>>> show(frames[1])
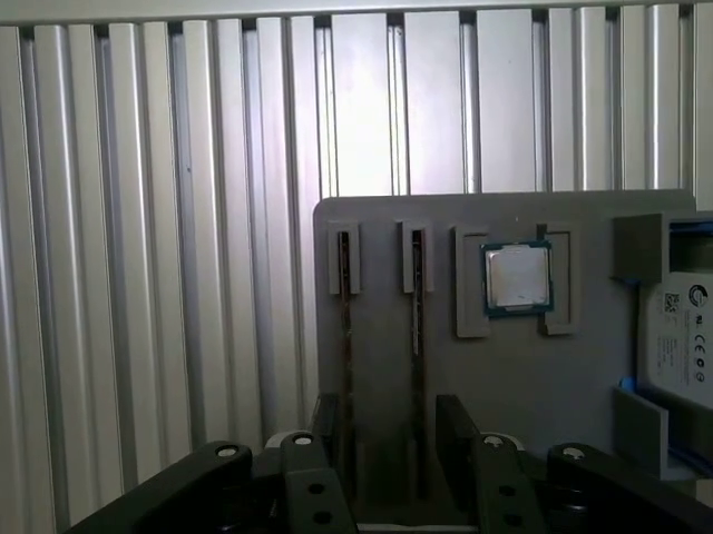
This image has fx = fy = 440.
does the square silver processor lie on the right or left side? Right.
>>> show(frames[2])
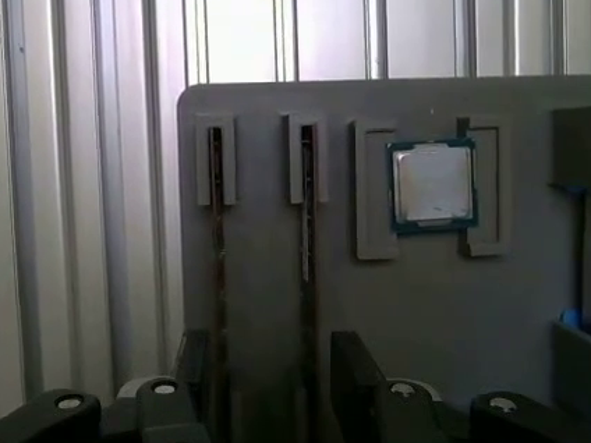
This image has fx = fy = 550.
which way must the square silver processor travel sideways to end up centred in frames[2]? Left.
